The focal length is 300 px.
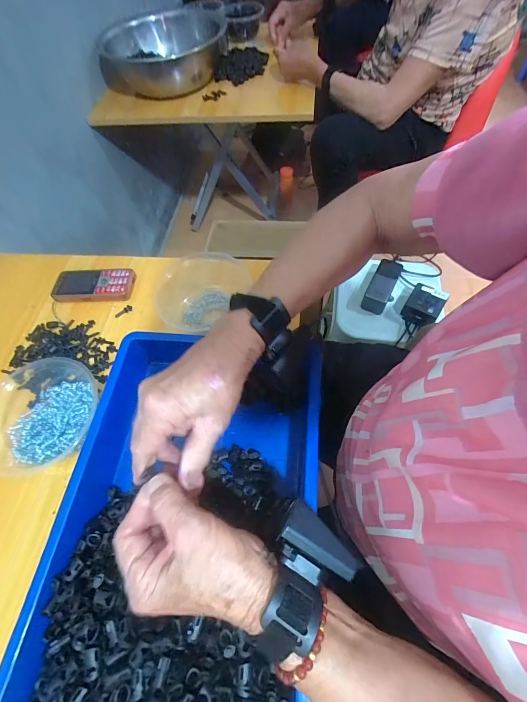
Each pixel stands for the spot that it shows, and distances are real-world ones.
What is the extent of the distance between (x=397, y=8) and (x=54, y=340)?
106.1 centimetres

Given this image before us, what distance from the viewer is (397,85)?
66.8 centimetres

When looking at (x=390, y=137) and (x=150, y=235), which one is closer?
(x=390, y=137)

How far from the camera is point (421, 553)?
23.5 cm

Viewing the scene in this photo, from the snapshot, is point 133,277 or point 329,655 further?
point 133,277

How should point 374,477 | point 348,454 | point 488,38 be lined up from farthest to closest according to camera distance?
point 488,38 → point 348,454 → point 374,477

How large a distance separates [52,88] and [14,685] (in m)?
1.022

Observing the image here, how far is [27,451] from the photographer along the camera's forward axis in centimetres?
35.8

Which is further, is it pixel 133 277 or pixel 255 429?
pixel 133 277

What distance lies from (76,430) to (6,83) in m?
0.761

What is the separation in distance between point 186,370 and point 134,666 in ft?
0.765

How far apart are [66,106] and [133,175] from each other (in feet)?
1.005

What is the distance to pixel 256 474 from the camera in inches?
13.55

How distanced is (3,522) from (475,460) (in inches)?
19.15

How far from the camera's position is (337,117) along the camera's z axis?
0.719 meters

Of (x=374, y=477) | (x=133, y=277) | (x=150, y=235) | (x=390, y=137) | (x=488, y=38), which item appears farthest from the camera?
(x=150, y=235)

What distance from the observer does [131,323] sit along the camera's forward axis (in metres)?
0.477

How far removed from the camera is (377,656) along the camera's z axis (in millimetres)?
204

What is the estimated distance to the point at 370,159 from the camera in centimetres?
81.0

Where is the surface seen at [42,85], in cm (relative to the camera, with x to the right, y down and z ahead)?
(-49.1, -58.8, 67.6)

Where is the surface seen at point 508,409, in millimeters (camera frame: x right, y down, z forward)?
(149, 35, 186)

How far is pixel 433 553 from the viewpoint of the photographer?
0.730ft

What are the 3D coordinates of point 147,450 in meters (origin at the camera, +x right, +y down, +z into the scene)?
(-0.096, 0.082, 0.251)
